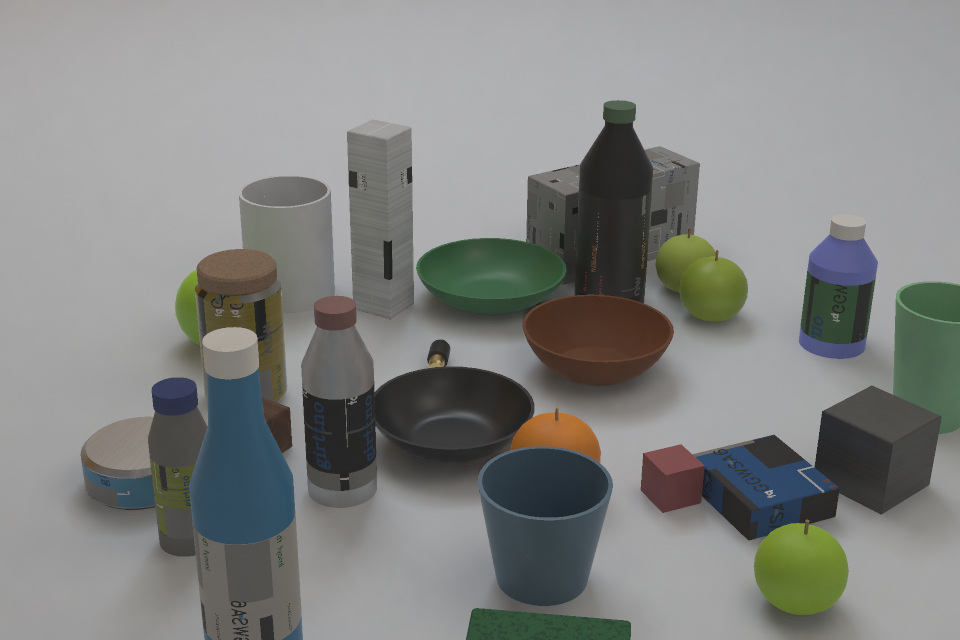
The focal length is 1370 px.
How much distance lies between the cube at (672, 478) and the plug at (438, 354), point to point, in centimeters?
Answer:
28.3
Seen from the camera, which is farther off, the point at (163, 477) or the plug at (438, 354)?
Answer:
plug at (438, 354)
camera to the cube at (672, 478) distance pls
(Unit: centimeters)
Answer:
100.7
